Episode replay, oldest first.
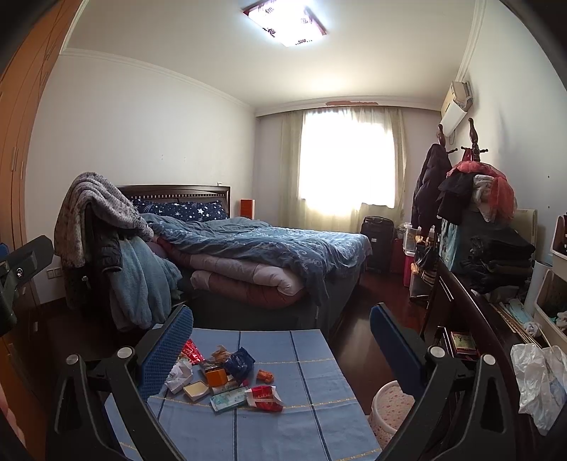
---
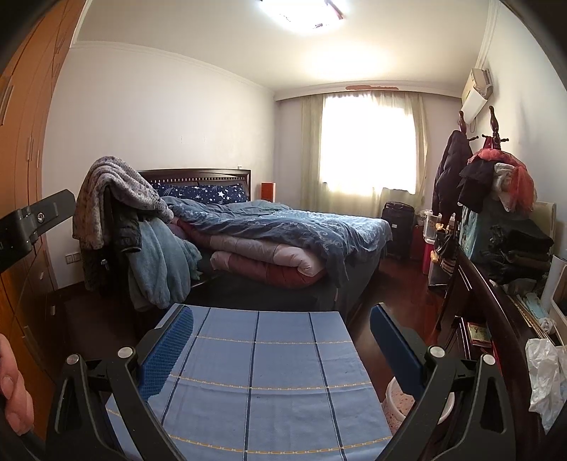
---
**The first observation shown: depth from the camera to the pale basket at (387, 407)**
51 centimetres

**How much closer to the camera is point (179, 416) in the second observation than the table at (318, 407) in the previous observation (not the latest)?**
9 centimetres

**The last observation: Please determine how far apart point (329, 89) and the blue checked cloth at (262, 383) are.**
377 centimetres

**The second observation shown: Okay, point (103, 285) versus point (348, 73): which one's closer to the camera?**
Point (103, 285)

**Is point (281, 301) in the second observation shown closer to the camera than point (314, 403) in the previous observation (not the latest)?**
No

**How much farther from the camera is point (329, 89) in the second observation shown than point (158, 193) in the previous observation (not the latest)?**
62 centimetres

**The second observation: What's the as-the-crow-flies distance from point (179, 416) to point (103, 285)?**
113 centimetres

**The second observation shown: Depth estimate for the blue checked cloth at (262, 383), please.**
40 centimetres

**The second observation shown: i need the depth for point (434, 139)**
222 centimetres

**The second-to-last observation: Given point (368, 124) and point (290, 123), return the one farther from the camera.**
Point (290, 123)

